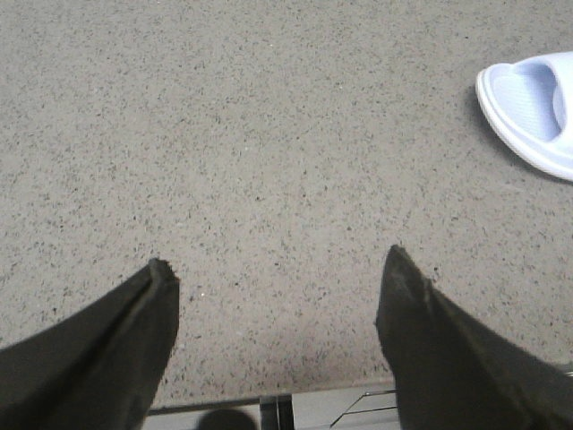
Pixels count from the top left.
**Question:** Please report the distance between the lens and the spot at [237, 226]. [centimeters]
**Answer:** about 30.1 cm

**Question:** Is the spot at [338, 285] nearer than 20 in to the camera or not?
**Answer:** yes

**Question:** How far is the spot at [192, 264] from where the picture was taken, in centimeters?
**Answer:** about 28.8 cm

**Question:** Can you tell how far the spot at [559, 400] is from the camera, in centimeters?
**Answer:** about 6.4 cm

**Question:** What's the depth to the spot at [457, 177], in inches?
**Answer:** about 12.5 in

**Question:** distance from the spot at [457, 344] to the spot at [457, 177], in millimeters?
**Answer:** about 256 mm

